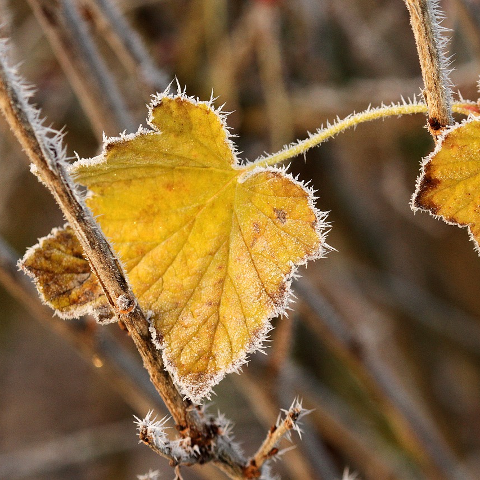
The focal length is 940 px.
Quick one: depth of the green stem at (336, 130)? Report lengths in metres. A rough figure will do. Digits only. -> 0.11
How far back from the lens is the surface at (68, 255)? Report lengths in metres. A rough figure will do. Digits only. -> 0.12
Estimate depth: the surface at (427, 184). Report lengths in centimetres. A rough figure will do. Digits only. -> 11
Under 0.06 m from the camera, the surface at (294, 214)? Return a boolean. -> false
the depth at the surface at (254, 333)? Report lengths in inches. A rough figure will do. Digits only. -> 4
